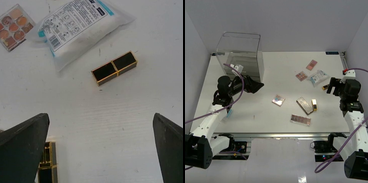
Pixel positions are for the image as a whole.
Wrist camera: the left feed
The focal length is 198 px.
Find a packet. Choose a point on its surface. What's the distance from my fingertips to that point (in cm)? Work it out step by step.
Where the fingertips would meet: pixel (100, 119), depth ≈ 14.9 cm
Packet: pixel (79, 23), depth ≈ 31.0 cm
Forward = object depth - fingertip depth = 31.0 - 14.9 = 16.1 cm
Right of the fingertips ≈ -3.9 cm
Down from the fingertips ≈ -13.2 cm
Straight-line distance = sqrt(forward^2 + right^2 + down^2) = sqrt(16.1^2 + (-3.9)^2 + (-13.2)^2) = 21.2 cm
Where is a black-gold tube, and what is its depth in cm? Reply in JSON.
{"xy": [114, 67], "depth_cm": 31.5}
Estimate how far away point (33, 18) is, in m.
0.367
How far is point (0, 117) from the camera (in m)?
0.326
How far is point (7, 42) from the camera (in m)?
0.351
